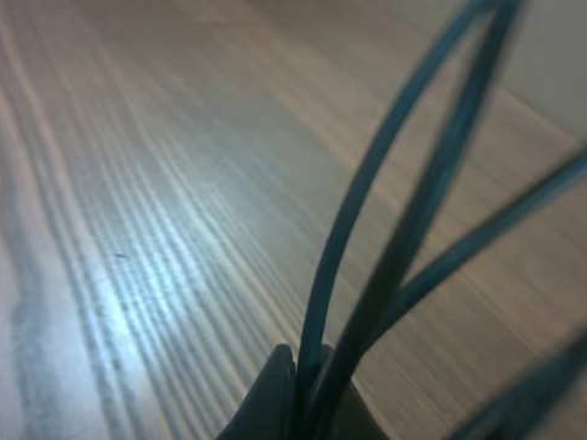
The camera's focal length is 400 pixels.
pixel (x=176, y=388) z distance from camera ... 18.8 centimetres
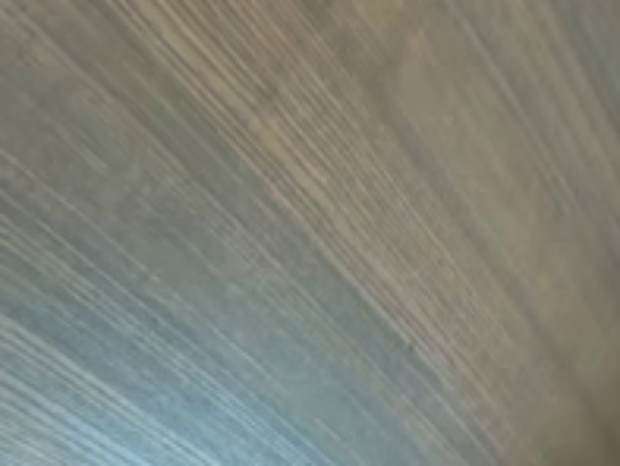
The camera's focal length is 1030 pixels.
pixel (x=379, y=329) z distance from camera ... 37.7 centimetres
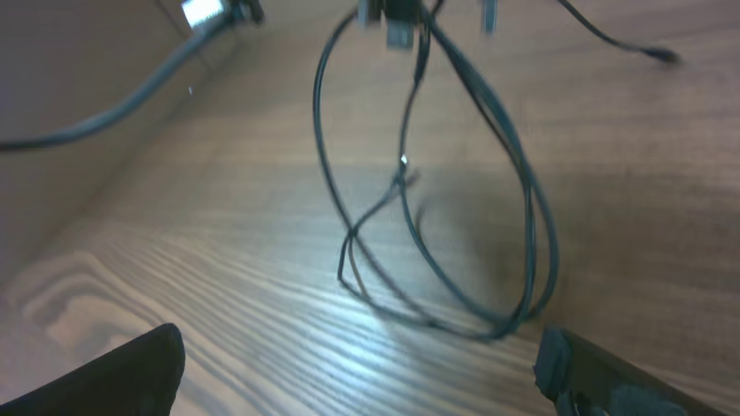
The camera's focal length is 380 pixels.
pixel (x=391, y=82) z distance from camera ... 45.2 centimetres
